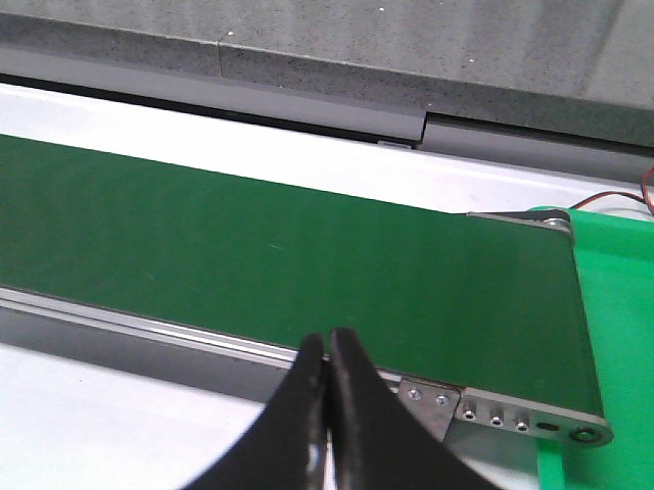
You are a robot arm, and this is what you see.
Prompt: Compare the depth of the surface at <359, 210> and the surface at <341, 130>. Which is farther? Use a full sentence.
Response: Comparing how far the surface at <359, 210> and the surface at <341, 130> are from the camera, the farther is the surface at <341, 130>.

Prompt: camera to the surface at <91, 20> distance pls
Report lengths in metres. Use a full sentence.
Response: From where the picture was taken, the surface at <91, 20> is about 0.557 m away.

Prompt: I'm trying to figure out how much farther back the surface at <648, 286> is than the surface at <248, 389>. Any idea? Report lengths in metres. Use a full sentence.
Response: From the viewpoint, the surface at <648, 286> is farther than the surface at <248, 389> by approximately 0.098 m.

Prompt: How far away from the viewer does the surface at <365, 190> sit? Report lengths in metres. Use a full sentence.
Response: Seen from the camera, the surface at <365, 190> lies at a depth of 0.516 m.

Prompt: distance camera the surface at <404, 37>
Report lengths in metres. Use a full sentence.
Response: The distance from the camera to the surface at <404, 37> is 0.568 m.

